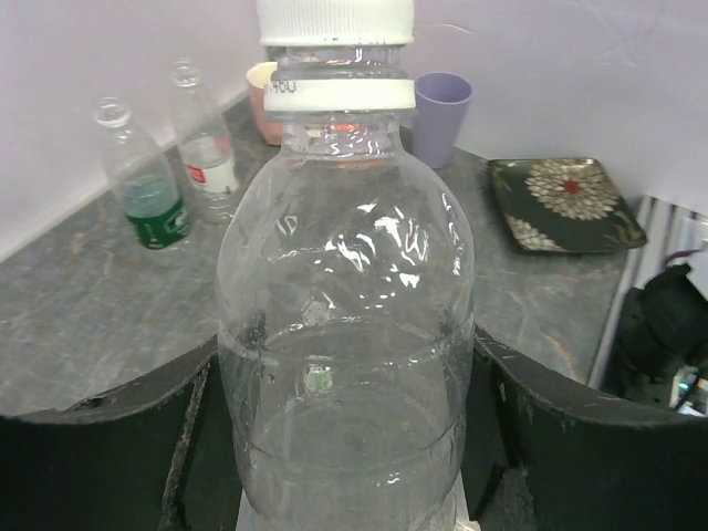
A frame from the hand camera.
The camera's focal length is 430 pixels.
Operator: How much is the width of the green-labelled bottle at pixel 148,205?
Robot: 6.2 cm
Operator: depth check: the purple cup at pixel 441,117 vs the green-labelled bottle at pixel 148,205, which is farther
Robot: The purple cup
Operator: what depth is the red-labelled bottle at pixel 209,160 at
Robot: 53.0 cm
